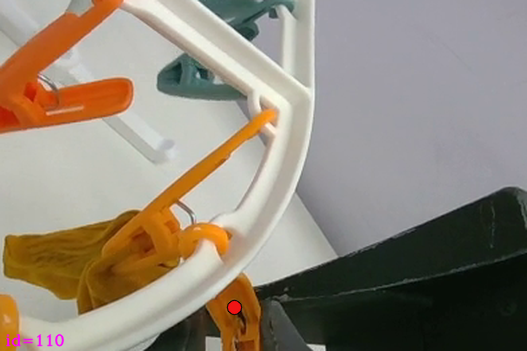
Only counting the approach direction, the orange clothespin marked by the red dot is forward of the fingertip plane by 0.9 centimeters.
